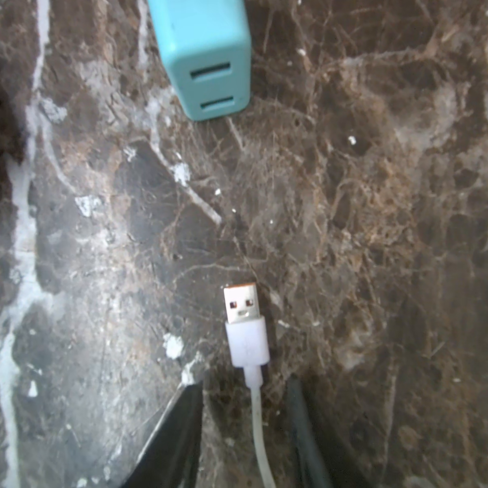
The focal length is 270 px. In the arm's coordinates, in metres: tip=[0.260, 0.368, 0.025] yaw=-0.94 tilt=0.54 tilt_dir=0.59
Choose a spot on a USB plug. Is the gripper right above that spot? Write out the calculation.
USB plug: at (244, 322)
Spot straight below the gripper: (246, 388)
Offset right in the image ≈ 0.000 m
Offset up in the image ≈ 0.024 m
Image right, in the arm's axes = (cos(yaw), sin(yaw)) = (cos(-0.94), sin(-0.94)) = (0.590, -0.808)
Image up, in the arm's axes = (-sin(yaw), cos(yaw)) = (0.808, 0.590)
Move = offset right · image right + offset up · image up = 0.000 · (0.590, -0.808) + 0.024 · (0.808, 0.590) = (0.019, 0.014) m
Target = tip + move = (0.260, 0.368) + (0.019, 0.014) = (0.279, 0.382) m
Length of the move = √(0.019² + 0.014²) = 0.024 m
Lined up (within 0.02 m)? 0.024 ≥ 0.02, so no
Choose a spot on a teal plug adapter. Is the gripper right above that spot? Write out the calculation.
Teal plug adapter: at (205, 55)
Spot straight below the gripper: (246, 388)
Offset right in the image ≈ -0.012 m
Offset up in the image ≈ 0.098 m
Image right, in the arm's axes = (cos(yaw), sin(yaw)) = (cos(-0.94), sin(-0.94)) = (0.590, -0.808)
Image up, in the arm's axes = (-sin(yaw), cos(yaw)) = (0.808, 0.590)
Move = offset right · image right + offset up · image up = -0.012 · (0.590, -0.808) + 0.098 · (0.808, 0.590) = (0.072, 0.068) m
Target = tip + move = (0.260, 0.368) + (0.072, 0.068) = (0.332, 0.436) m
Length of the move = √(0.072² + 0.068²) = 0.099 m
Lined up (within 0.02 m)? 0.099 ≥ 0.02, so no
